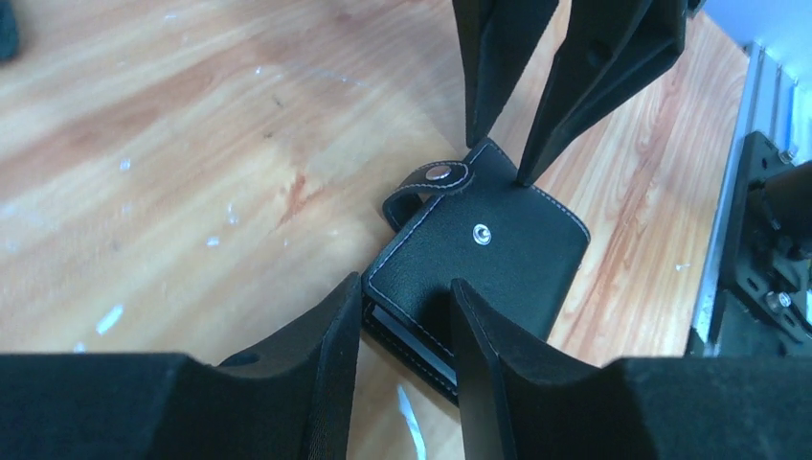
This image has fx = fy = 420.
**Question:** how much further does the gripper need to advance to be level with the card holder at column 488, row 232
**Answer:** About 30 mm

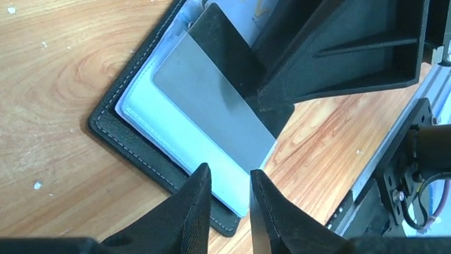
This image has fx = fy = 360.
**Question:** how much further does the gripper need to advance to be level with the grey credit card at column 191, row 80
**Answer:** About 50 mm

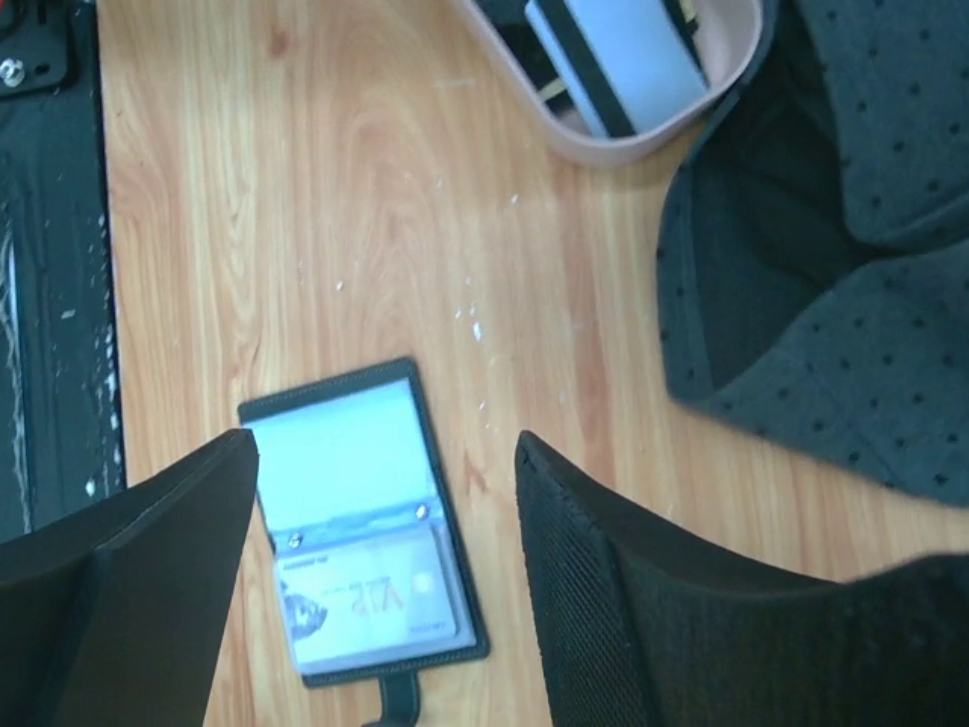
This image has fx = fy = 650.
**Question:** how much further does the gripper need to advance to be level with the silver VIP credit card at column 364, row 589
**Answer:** About 43 mm

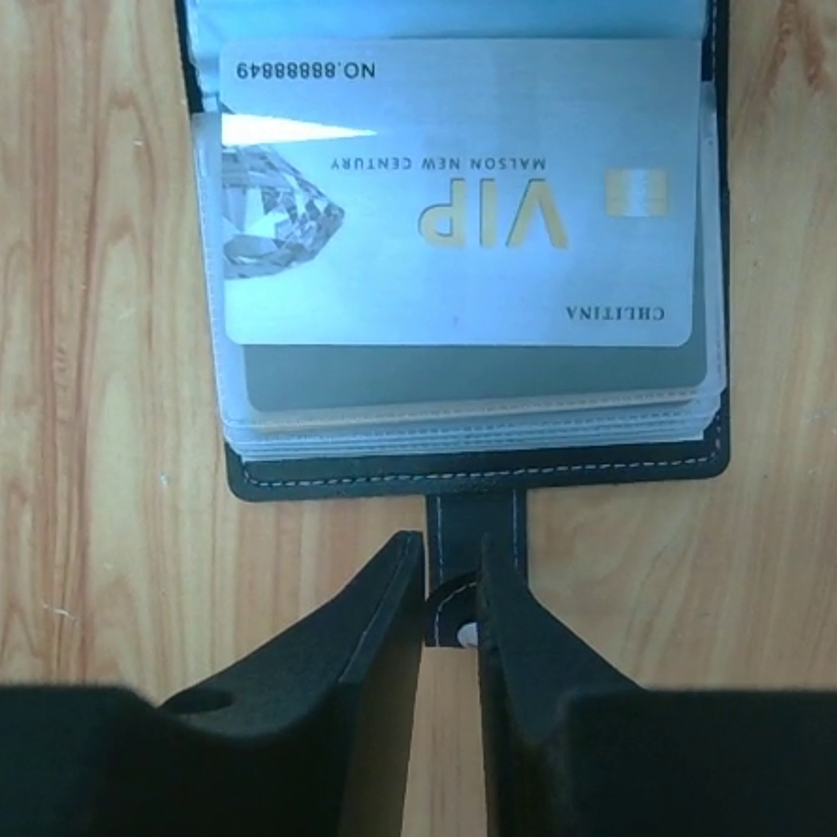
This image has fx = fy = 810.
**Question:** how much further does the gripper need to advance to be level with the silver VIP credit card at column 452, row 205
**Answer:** About 46 mm

